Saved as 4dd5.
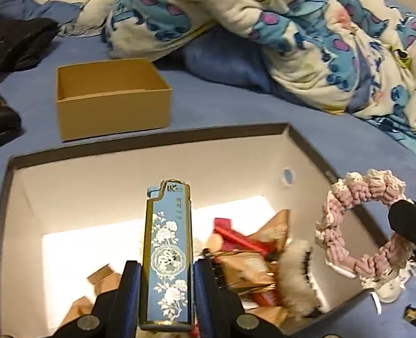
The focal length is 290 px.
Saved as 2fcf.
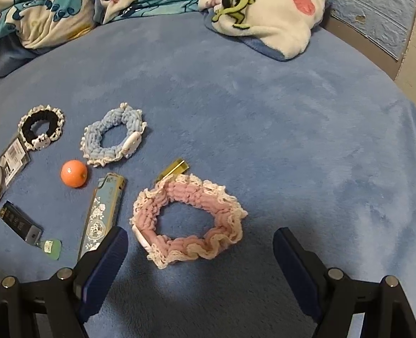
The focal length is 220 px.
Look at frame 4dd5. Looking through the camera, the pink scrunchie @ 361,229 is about 0.239 metres away.
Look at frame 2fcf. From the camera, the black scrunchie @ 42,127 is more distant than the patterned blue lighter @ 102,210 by 0.076 metres.
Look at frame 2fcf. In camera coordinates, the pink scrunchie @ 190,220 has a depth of 0.142 metres.
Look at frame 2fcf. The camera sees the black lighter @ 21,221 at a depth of 0.134 metres.
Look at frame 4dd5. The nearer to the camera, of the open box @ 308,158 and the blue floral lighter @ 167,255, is the blue floral lighter.
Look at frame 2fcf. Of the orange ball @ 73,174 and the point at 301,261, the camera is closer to the point at 301,261.
